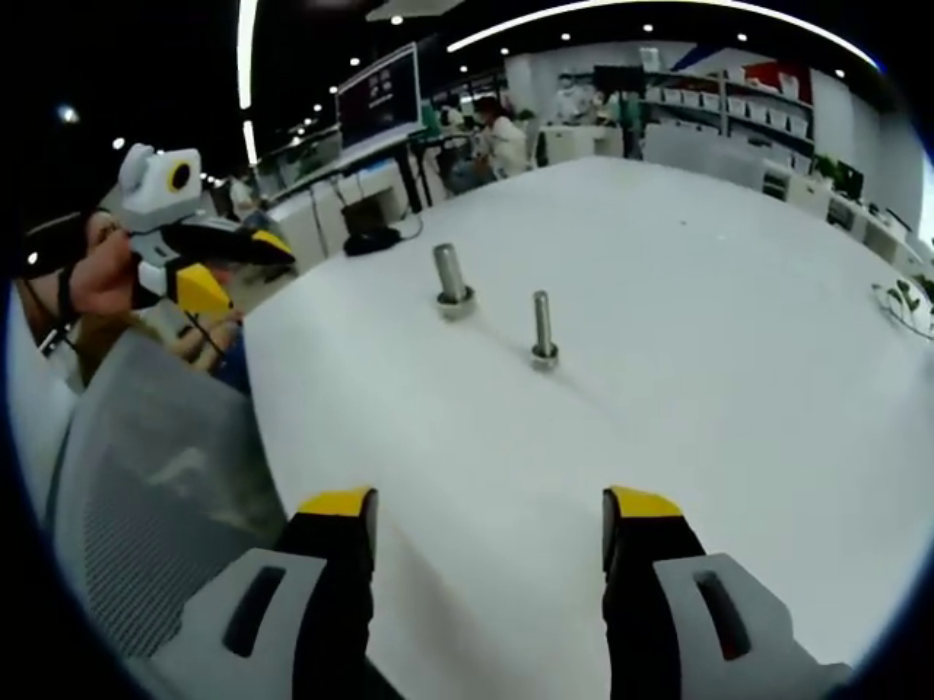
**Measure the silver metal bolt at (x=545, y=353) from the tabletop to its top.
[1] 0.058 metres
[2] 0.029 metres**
1

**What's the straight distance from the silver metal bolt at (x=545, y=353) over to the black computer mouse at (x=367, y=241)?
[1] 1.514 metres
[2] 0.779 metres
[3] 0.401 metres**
3

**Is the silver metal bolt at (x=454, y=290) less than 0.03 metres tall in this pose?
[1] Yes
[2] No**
2

